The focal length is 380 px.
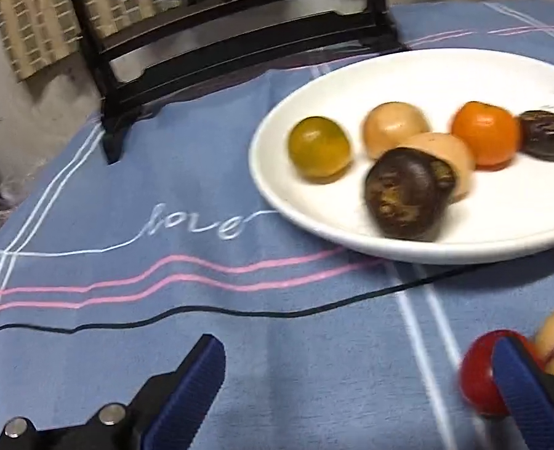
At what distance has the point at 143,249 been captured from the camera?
0.234 meters

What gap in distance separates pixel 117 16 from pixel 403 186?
108.5cm

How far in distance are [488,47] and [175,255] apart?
39.4cm

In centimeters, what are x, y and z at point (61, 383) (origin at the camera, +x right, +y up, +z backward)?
(-12.7, -8.5, -17.5)

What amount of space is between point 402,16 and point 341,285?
0.498 metres

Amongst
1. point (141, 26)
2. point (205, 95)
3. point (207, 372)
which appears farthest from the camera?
point (141, 26)

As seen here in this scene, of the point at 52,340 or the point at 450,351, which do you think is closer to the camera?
the point at 450,351

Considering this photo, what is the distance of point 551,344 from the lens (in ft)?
0.343

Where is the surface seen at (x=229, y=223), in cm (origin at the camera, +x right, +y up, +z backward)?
(-3.0, 0.1, -23.8)

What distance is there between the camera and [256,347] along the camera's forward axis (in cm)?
16.3

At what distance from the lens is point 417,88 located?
294mm

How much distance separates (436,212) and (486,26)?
0.405m

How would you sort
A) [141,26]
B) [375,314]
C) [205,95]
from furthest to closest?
[141,26] → [205,95] → [375,314]

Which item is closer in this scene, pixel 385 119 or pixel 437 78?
pixel 385 119

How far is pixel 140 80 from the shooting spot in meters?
0.424

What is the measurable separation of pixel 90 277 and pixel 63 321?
36 millimetres

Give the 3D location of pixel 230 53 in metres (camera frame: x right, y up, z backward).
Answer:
(-0.062, 0.200, -0.416)

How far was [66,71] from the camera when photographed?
1.024 metres

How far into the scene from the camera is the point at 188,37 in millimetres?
999

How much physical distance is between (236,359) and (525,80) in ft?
0.984

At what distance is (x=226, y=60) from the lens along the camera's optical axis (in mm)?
418

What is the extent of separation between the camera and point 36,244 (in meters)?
0.280

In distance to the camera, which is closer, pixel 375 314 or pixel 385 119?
pixel 375 314
